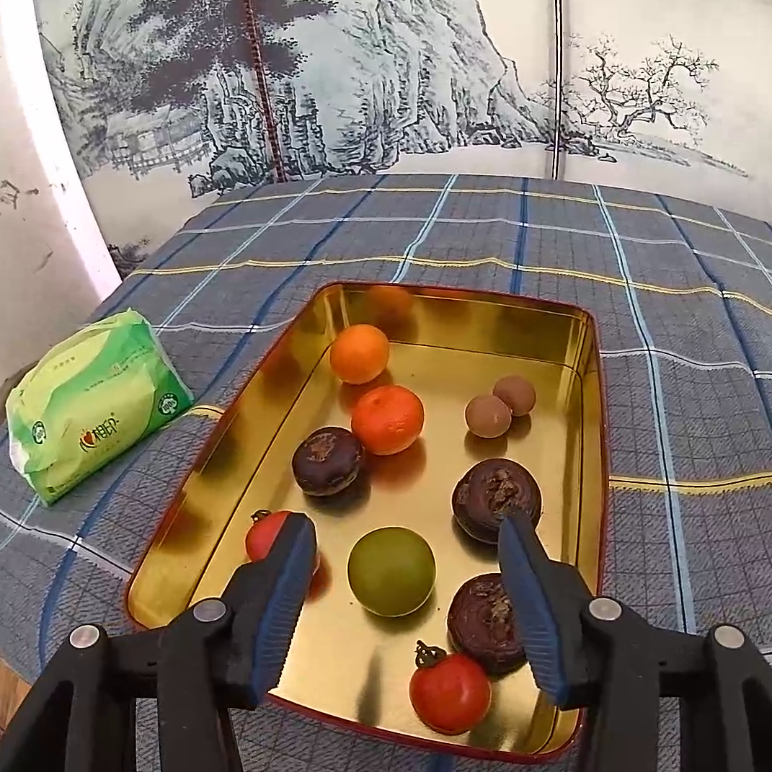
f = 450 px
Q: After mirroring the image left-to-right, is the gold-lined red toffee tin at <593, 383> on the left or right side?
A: left
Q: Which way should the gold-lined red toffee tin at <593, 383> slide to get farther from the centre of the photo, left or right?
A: right
